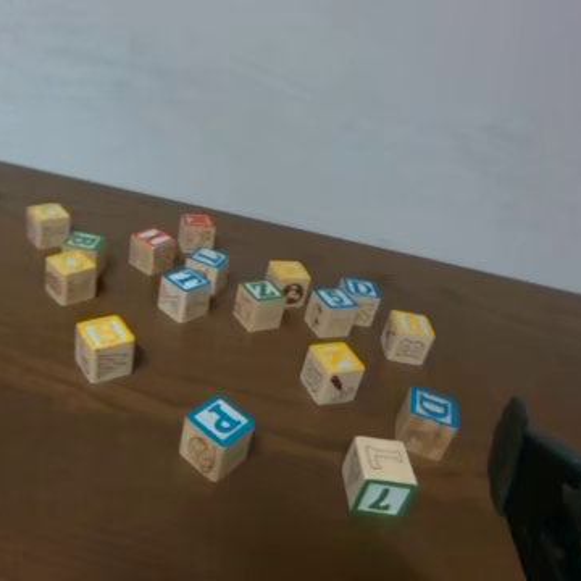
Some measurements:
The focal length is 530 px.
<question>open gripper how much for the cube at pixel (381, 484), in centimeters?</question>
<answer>Around 4.3 centimeters across.</answer>
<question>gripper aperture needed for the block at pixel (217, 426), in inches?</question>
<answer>Best guess: 1.7 inches.</answer>
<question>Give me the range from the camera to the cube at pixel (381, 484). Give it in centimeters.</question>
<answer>The depth is 28.5 centimeters.</answer>
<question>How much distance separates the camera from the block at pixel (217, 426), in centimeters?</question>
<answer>Close to 29.5 centimeters.</answer>
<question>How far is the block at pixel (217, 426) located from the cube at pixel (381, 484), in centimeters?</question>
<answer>Best guess: 9.5 centimeters.</answer>
